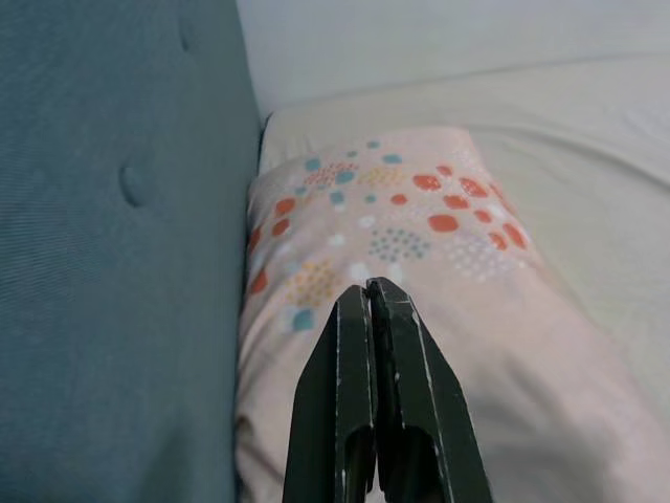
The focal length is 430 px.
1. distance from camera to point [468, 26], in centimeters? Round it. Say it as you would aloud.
eighty-five centimetres
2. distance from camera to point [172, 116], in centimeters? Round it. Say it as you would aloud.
thirty-two centimetres
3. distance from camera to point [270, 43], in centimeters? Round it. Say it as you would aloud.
eighty-two centimetres
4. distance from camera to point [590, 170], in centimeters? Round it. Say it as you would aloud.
sixty-seven centimetres
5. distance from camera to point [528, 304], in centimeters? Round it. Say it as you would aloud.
thirty-eight centimetres
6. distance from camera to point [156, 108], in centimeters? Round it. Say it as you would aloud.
twenty-nine centimetres
